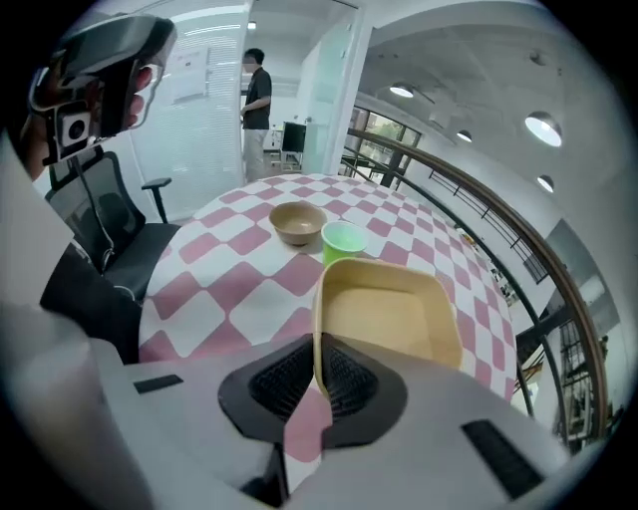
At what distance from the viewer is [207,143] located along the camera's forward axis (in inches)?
39.49

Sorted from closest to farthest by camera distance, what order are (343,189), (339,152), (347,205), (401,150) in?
(347,205)
(343,189)
(401,150)
(339,152)

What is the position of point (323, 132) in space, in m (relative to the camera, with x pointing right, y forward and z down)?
(0.064, 1.414, -1.446)

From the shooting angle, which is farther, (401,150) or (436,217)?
(401,150)

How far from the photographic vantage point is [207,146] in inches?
40.26

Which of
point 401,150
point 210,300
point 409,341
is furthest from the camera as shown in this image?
point 401,150

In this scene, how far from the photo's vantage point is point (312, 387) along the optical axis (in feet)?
0.498

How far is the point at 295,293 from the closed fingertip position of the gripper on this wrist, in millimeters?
130

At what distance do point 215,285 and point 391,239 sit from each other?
0.400 meters

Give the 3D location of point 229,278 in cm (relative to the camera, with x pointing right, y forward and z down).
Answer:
(-14.9, 23.2, 3.2)

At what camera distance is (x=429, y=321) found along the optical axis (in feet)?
0.493

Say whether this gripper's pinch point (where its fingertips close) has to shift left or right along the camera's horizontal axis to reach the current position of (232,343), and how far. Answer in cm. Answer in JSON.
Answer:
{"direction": "left", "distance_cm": 10.6}

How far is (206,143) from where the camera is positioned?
0.999m

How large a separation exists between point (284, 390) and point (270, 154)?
15.755ft

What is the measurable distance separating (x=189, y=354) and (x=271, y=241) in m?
0.240

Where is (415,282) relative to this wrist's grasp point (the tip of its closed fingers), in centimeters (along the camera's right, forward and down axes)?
(12.1, 5.2, -2.6)

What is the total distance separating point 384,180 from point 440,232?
83.8cm

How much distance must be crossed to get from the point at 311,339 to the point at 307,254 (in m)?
0.204

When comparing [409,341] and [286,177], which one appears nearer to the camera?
[409,341]

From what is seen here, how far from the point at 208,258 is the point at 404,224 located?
1.735 feet

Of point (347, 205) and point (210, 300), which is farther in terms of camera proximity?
point (347, 205)

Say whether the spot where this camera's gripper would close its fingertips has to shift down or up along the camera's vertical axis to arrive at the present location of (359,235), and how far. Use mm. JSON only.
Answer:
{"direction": "up", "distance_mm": 94}

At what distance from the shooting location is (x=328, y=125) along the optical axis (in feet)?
4.164

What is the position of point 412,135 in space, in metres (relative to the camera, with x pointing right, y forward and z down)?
(3.505, 4.099, -4.609)

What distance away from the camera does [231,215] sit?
0.346m

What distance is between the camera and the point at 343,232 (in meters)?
0.253

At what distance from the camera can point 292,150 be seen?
2.292m
